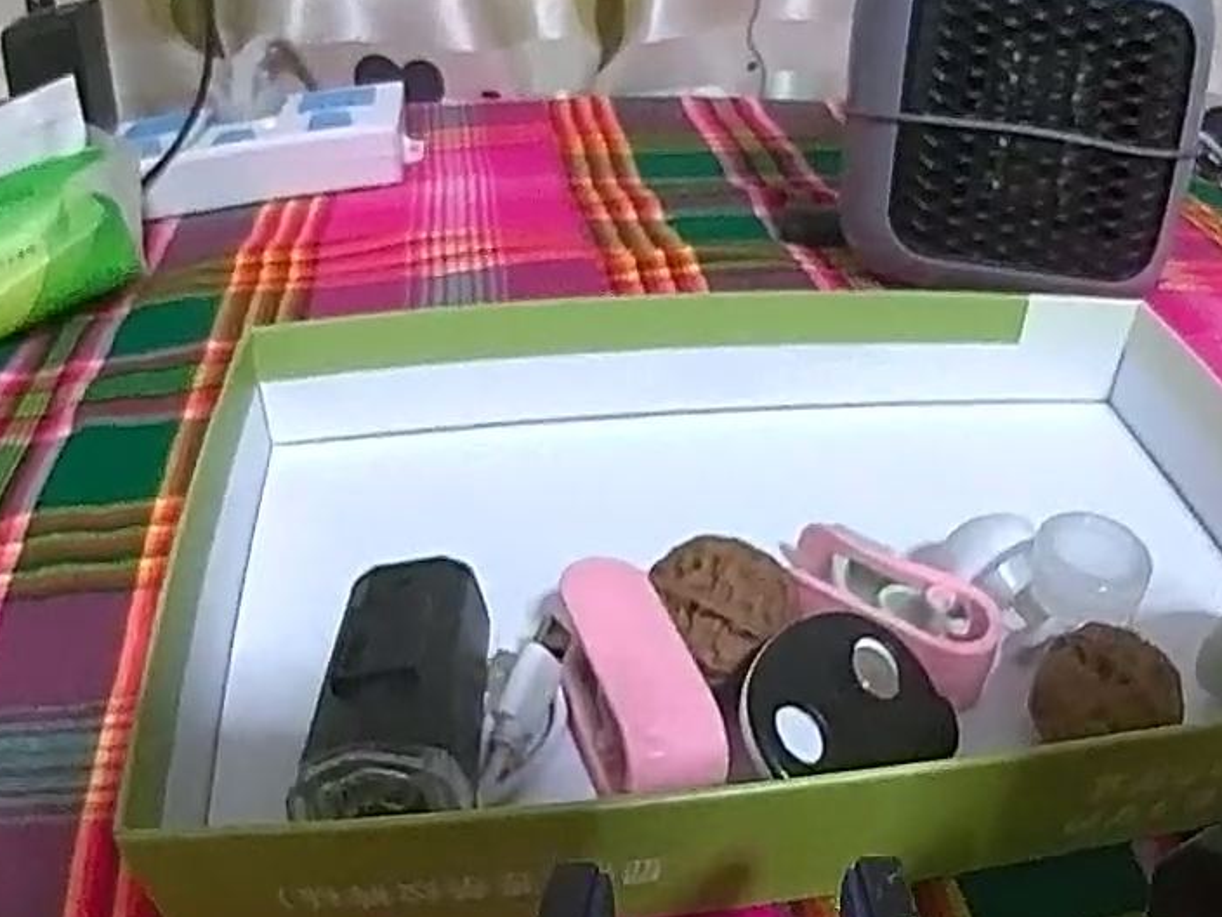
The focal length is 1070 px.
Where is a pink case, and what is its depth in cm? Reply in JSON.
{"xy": [641, 704], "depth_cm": 17.4}
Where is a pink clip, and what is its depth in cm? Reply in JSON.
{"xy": [950, 626], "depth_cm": 21.1}
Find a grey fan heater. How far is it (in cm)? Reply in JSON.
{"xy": [1028, 54], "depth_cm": 28.6}
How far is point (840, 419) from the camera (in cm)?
27.9
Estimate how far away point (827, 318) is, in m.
0.263
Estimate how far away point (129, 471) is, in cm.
24.6
